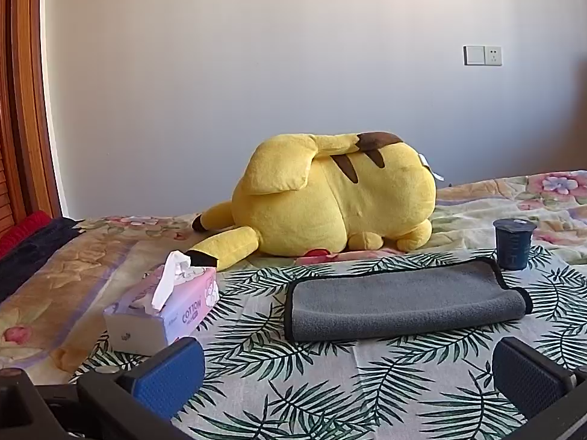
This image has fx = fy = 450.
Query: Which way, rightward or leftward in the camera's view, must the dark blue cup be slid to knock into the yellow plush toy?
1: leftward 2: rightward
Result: 1
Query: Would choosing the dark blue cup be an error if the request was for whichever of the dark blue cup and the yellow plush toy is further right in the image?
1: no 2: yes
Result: 1
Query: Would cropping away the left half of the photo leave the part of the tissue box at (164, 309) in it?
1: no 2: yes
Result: 1
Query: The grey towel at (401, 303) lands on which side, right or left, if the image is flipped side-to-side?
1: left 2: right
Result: 1
